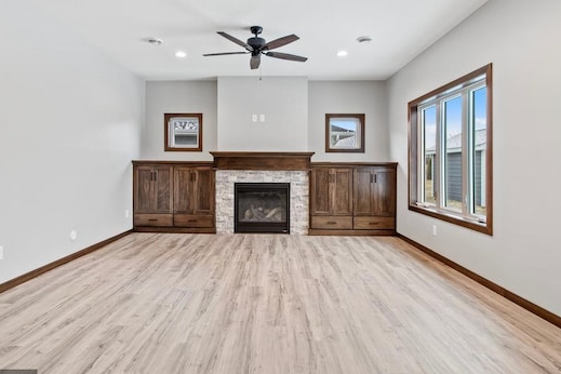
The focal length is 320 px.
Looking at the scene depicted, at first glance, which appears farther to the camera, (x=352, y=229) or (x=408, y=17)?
(x=352, y=229)

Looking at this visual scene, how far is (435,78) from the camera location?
4110 millimetres

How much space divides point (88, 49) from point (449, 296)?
4874 mm

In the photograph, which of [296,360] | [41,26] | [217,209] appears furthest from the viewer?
[217,209]

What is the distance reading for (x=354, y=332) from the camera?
2238 mm

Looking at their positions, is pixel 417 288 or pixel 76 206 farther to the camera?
pixel 76 206

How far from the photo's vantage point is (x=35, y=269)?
3.11 meters

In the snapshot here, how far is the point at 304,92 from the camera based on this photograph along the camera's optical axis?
5.60m

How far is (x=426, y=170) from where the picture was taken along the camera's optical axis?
15.8 feet

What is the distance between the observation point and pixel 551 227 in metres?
2.47

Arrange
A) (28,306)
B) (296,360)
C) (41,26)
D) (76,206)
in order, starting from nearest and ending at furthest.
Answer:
(296,360), (28,306), (41,26), (76,206)

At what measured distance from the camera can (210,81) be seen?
231 inches

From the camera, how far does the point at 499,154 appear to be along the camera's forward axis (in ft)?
9.76

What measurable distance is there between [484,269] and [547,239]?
0.80m

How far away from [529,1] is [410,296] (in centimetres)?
256

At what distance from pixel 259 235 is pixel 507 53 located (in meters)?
3.99

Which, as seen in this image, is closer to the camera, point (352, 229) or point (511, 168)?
point (511, 168)

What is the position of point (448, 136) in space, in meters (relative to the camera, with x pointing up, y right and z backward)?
(0.65, 2.11, -4.17)

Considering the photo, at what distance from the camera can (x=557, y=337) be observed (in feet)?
7.40

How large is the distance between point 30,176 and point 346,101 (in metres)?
4.95

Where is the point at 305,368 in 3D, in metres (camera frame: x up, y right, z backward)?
(-0.99, 0.13, -1.82)

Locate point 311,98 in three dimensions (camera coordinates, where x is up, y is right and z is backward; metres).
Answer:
(1.65, 0.57, -5.96)

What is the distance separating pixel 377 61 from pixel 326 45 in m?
1.07
